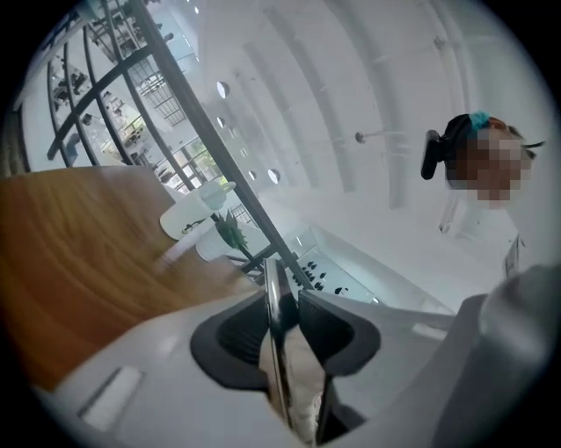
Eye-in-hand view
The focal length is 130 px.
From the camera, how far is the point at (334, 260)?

4.17 metres

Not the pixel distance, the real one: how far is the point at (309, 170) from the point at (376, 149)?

2.39 metres

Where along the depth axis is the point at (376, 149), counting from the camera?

2.11 metres

